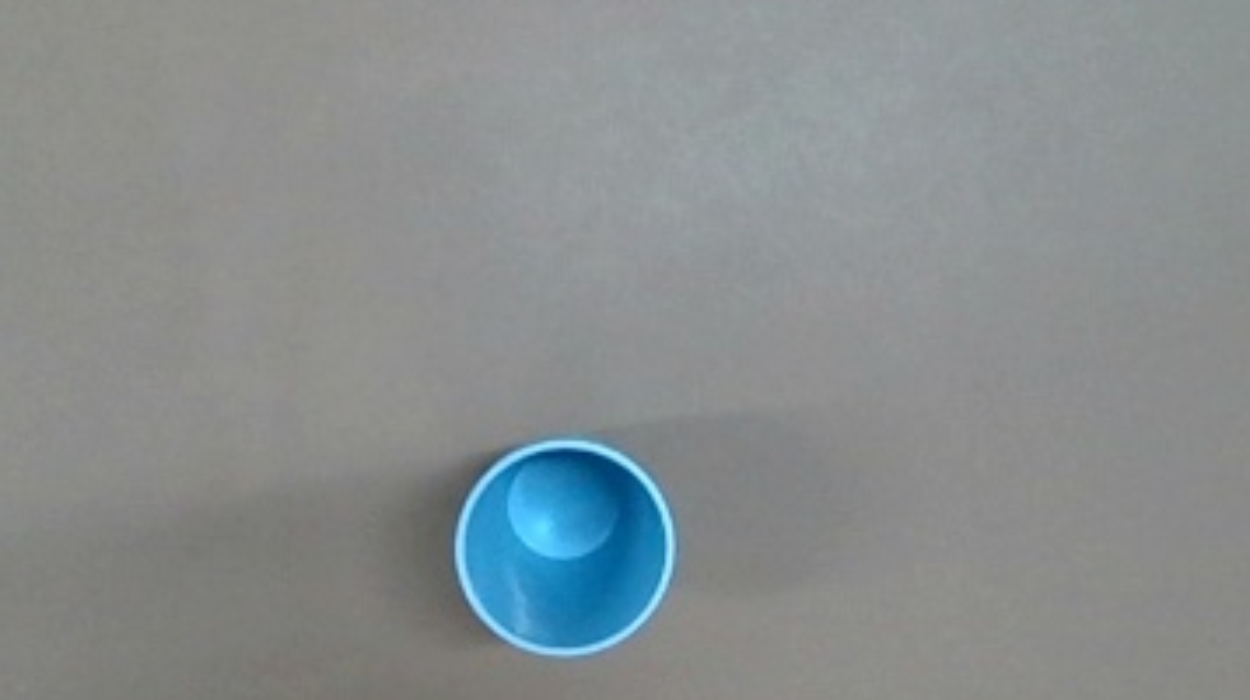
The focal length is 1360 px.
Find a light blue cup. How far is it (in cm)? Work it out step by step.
Position in the image: (565, 544)
Opposite edges: (456, 547), (674, 547)
Size in the image = 674 − 456 = 218 px
Real size ≈ 8.8 cm
Depth = focal length × real size ÷ size in the image = 1360 × 8.8 ÷ 218 = 54.9 cm
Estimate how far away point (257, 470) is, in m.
0.576
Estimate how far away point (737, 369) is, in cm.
56.9
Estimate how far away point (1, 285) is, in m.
0.559
